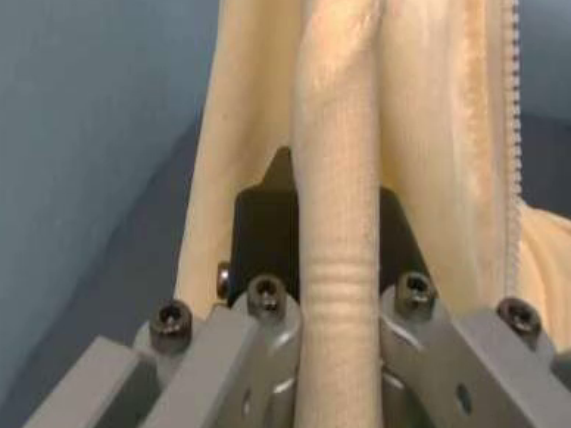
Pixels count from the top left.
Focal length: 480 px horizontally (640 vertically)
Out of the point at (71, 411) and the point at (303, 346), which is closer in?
The point at (71, 411).

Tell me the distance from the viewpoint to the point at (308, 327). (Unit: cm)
10 cm.

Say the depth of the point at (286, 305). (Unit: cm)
10 cm.

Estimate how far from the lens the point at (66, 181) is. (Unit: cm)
57 cm.

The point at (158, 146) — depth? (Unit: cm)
72 cm.

